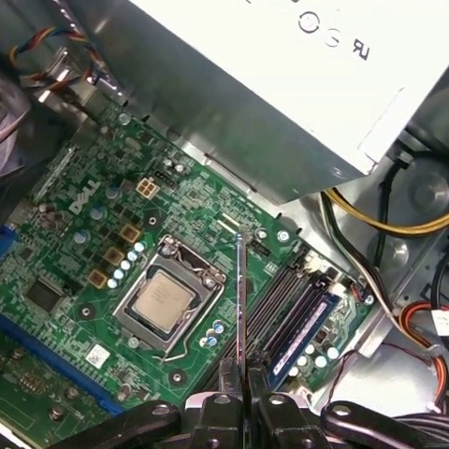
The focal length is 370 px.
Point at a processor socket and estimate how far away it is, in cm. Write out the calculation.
Location: (178, 287)
Endpoints: (141, 341), (198, 255)
Apparent span = sqrt((198 - 141)**2 + (341 - 255)**2) = 103 px
Actual span ~ 6.8 cm
Depth = focal length * actual span / apparent span = 370 * 6.8 / 103 = 24.4 cm
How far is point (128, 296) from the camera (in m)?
0.243
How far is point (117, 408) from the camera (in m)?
0.241
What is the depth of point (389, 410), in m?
0.270
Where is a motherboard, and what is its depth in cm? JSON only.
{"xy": [103, 315], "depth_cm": 24.9}
